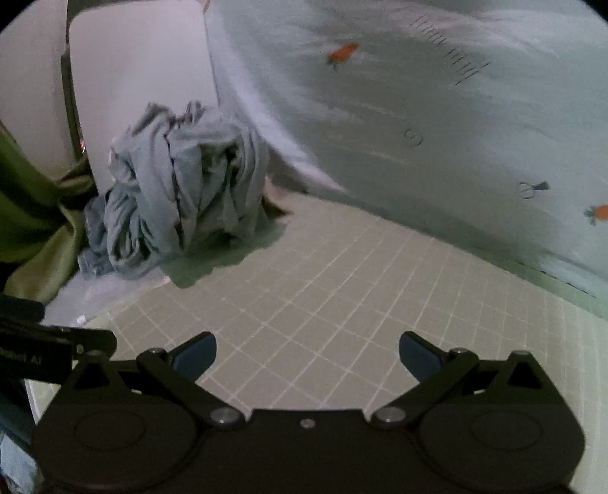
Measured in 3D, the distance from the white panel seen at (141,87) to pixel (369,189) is 57.5 centimetres.
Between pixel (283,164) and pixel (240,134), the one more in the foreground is pixel (240,134).
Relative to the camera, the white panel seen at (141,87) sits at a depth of 48.2 centimetres.
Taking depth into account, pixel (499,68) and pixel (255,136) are 35.6 centimetres apart.
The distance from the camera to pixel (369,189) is 50.1 centimetres.
